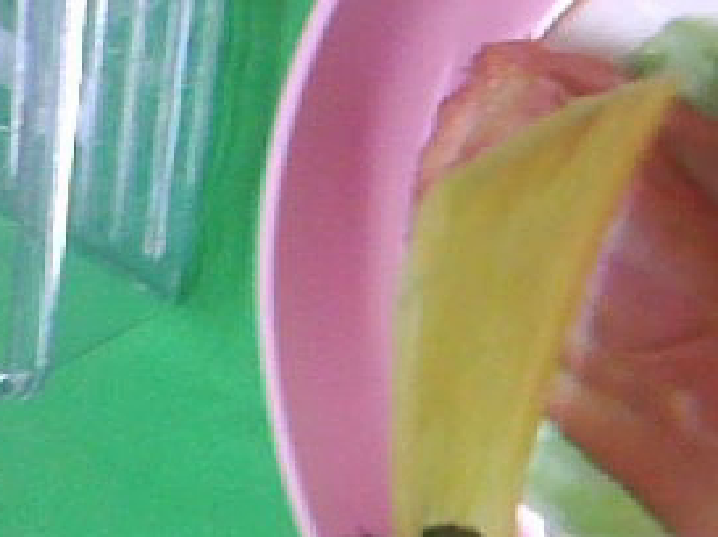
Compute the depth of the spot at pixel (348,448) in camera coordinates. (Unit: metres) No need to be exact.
0.23 metres
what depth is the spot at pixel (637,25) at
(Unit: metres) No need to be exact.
0.19 metres
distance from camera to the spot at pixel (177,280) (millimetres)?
281 millimetres
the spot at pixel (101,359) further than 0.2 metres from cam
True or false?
true
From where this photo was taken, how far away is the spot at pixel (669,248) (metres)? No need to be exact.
0.18 metres
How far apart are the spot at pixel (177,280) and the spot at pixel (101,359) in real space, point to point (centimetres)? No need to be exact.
4 centimetres
